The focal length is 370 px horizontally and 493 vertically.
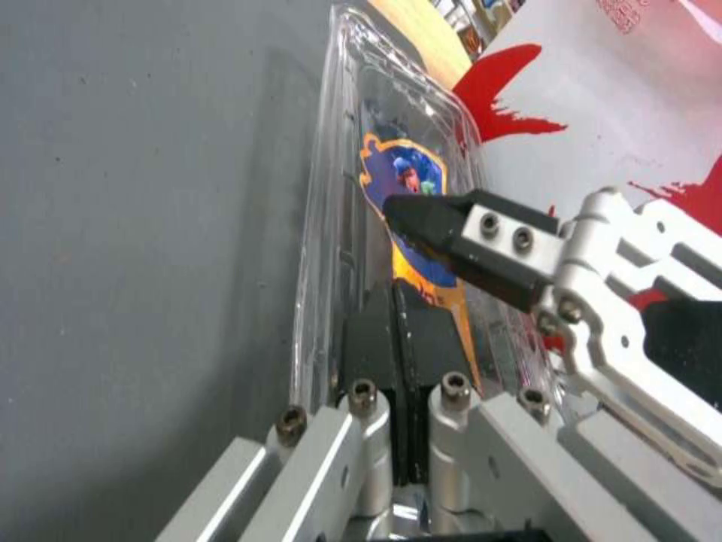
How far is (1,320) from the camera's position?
0.074 meters

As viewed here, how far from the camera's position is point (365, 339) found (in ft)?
0.384

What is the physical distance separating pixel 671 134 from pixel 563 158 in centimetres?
6.5

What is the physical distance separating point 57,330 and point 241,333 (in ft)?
0.143

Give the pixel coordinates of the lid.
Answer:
(391, 157)

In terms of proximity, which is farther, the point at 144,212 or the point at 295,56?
the point at 295,56

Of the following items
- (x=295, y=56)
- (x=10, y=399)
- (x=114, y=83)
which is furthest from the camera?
(x=295, y=56)

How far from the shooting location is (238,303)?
114mm

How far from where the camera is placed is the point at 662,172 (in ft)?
0.750

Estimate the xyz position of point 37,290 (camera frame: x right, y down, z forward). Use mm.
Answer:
(-72, 3, 80)

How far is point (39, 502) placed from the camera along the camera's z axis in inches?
2.66

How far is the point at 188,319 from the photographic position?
101 millimetres

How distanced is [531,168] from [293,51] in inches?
8.07

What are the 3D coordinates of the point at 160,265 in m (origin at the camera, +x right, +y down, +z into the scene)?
(-0.056, -0.002, 0.101)

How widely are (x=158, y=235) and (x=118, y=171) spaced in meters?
0.018

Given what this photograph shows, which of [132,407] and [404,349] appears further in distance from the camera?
[404,349]

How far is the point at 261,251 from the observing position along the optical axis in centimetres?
12.8

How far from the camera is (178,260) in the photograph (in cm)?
10.6
